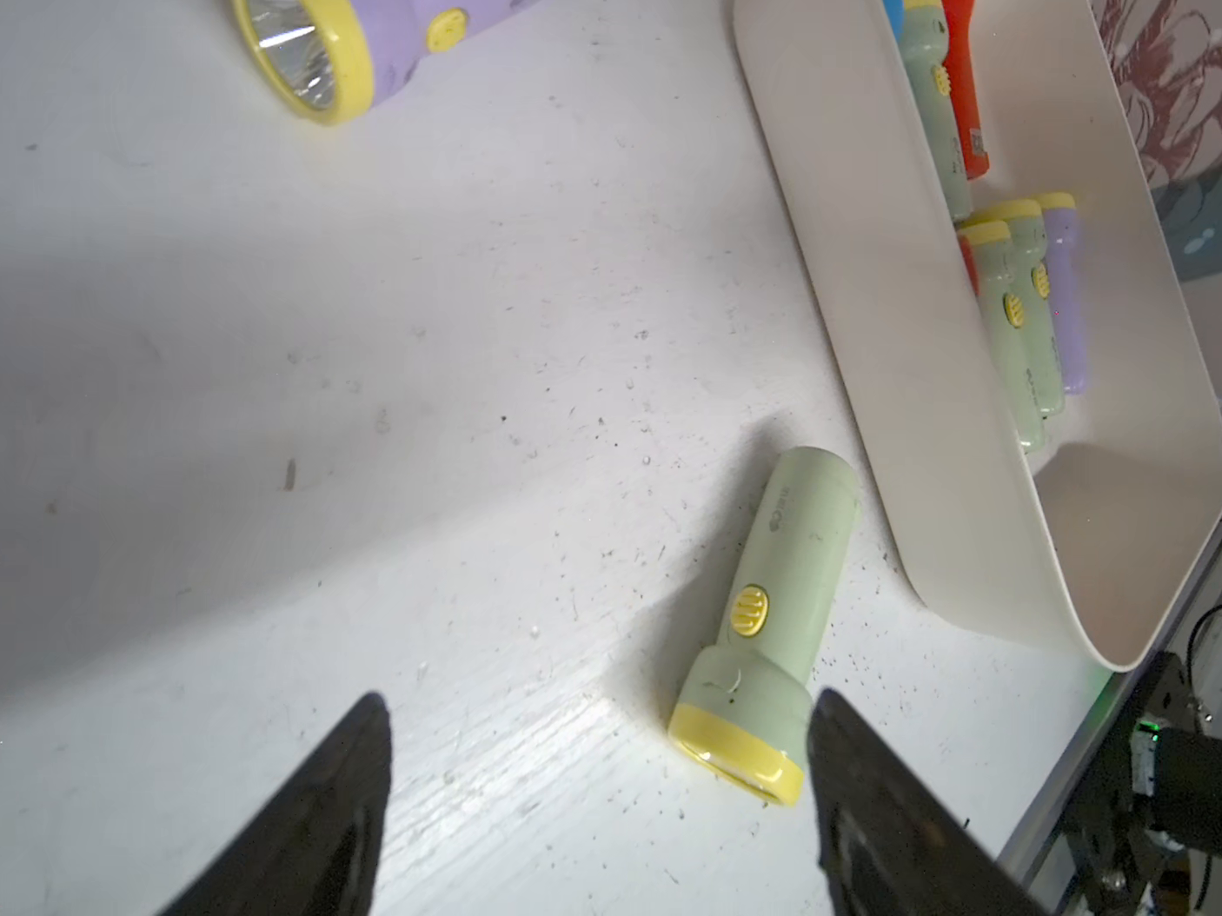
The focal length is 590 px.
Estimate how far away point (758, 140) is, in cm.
30.1
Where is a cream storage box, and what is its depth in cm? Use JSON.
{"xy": [831, 188], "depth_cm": 27.0}
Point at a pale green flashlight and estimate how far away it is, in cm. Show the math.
Location: (773, 613)
Edges: (728, 776), (839, 457)
Apparent span = sqrt((839 - 728)^2 + (776 - 457)^2) = 338 px
Real span ≈ 11.9 cm
Depth = focal length * real span / apparent span = 590 * 11.9 / 338 = 20.8 cm
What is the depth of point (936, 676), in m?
0.30
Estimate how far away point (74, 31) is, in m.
0.16
